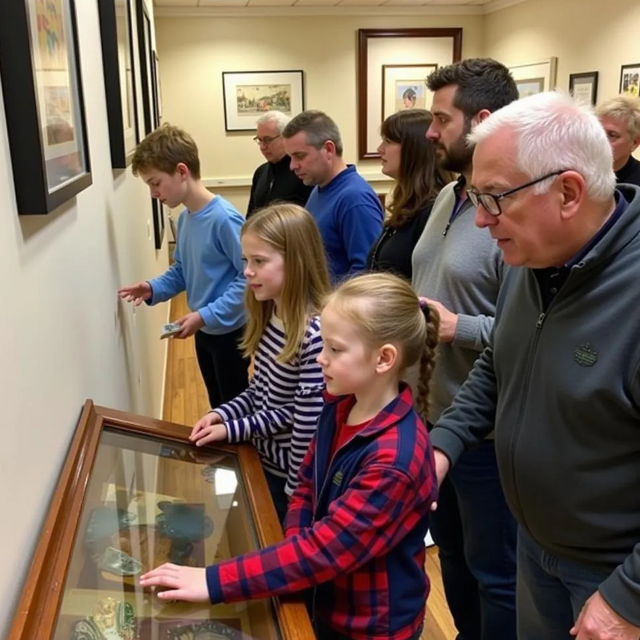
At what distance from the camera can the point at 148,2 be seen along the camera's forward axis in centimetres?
527

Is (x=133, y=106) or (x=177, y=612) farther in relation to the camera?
(x=133, y=106)

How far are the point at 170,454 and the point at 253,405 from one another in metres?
0.26

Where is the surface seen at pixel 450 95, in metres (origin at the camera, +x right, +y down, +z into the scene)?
(0.34, -0.58, 1.74)

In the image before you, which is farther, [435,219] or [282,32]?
[282,32]

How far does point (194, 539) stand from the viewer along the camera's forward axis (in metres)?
1.29

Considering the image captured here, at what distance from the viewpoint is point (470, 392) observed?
1.50 metres

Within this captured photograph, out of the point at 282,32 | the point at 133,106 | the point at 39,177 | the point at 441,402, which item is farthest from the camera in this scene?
the point at 282,32

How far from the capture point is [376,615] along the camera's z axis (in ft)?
3.84

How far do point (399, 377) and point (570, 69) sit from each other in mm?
6068

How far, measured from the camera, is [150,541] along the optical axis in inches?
49.1

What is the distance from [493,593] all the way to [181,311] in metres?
5.08

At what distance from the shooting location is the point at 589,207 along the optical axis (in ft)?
3.53

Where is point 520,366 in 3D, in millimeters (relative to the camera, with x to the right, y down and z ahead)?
(371, 86, 1241)

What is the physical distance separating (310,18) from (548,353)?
23.7ft

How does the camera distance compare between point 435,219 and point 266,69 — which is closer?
point 435,219

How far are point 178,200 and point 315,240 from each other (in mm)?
966

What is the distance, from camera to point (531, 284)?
126 cm

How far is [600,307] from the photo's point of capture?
1.08 metres

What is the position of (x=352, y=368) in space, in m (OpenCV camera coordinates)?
(0.06, 0.09, 1.21)

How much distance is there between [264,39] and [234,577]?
736cm

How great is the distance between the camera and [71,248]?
141cm

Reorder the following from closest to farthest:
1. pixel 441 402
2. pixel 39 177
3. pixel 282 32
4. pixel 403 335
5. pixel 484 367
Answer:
pixel 39 177
pixel 403 335
pixel 484 367
pixel 441 402
pixel 282 32
